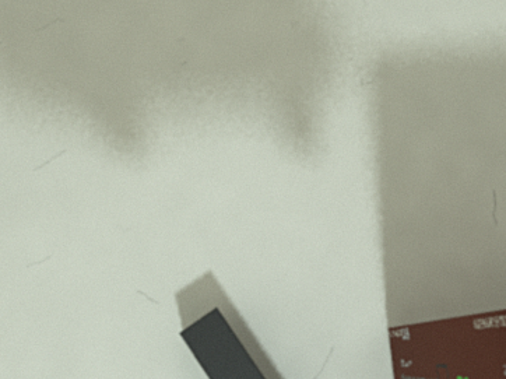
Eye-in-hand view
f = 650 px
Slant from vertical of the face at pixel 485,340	0 degrees
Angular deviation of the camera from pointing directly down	14 degrees
